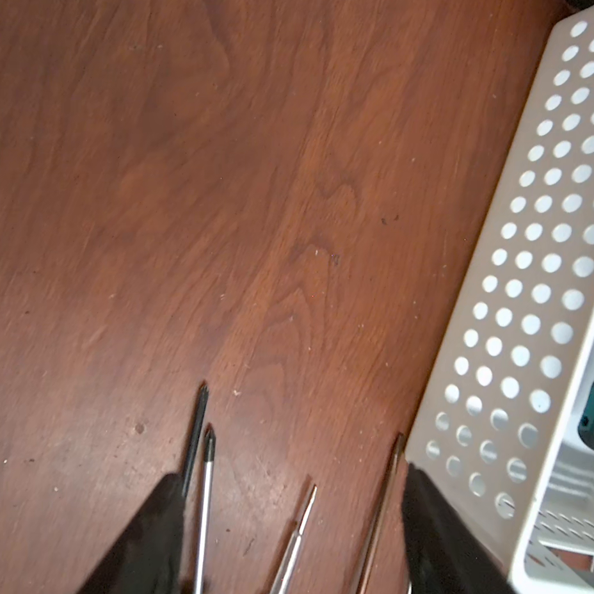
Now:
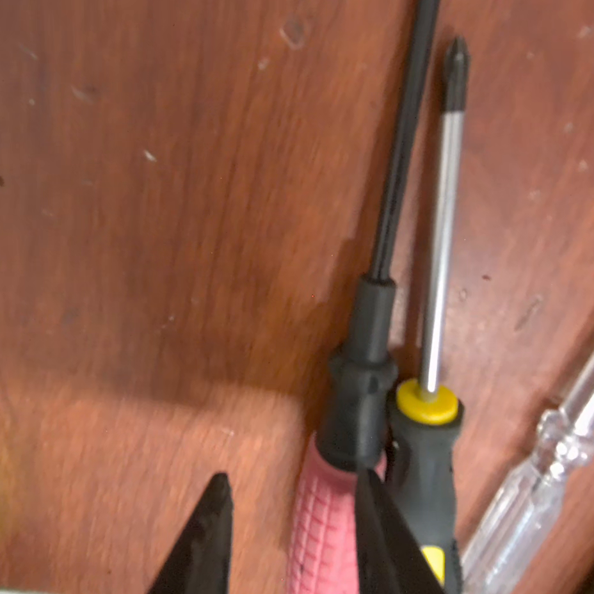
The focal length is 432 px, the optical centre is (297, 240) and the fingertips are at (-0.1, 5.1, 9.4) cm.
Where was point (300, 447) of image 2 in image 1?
out of view
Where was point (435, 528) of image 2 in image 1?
out of view
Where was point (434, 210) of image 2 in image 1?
[201, 503]
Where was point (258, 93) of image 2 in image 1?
[119, 455]
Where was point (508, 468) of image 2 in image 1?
out of view
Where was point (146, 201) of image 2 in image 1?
[49, 513]
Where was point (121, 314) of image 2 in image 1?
[15, 583]
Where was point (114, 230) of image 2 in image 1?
[24, 532]
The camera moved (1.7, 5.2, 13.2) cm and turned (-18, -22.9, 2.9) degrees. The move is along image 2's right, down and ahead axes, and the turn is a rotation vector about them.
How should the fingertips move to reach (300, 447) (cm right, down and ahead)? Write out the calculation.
In image 1: out of view, so can't triangulate
Depth ≈ 12.1 cm
Right of the camera ≈ 0.1 cm
Down from the camera ≈ 5.4 cm
From the fingertips = (right, down, depth) - fingertips = (0.1, 5.4, 12.1) - (-0.1, 5.1, 9.4) = (0.2, 0.3, 2.7) cm
Between the fingers? no
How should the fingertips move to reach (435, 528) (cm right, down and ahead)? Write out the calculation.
In image 1: out of view, so can't triangulate
Depth ≈ 10.4 cm
Right of the camera ≈ 3.3 cm
Down from the camera ≈ 6.5 cm
From the fingertips = (right, down, depth) - fingertips = (3.3, 6.5, 10.4) - (-0.1, 5.1, 9.4) = (3.4, 1.4, 1.0) cm
Between the fingers? maybe
